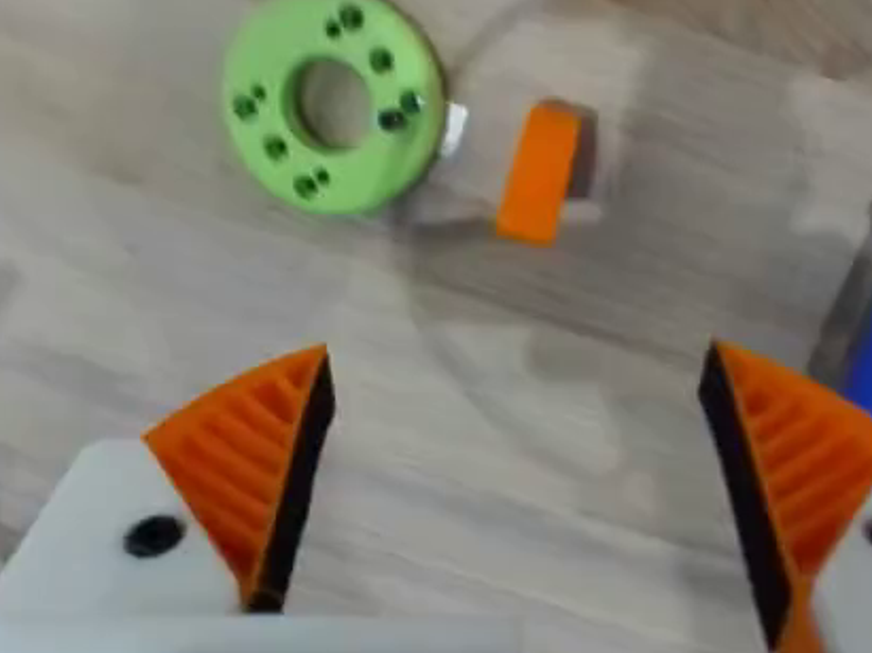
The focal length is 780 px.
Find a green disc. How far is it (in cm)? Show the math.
Pixel: (323, 22)
Endpoints: (223, 99), (444, 99)
Apparent size = 444 − 223 = 221 px
Physical size ≈ 8.9 cm
Depth = focal length × physical size ÷ apparent size = 780 × 8.9 ÷ 221 = 31.4 cm
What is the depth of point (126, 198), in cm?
35.0
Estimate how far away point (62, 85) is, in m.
0.335
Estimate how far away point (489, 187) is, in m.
0.336
